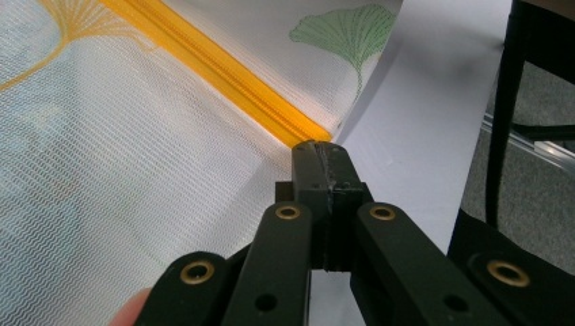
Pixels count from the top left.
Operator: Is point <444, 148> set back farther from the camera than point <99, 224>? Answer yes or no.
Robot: yes
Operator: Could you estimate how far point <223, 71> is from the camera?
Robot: Roughly 13 cm from the viewpoint.
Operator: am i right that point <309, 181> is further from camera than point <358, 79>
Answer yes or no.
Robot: no
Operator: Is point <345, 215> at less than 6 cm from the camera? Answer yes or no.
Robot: no
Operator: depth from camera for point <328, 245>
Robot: 8 cm from the camera.
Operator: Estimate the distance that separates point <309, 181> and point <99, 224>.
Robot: Around 7 cm, point to point.
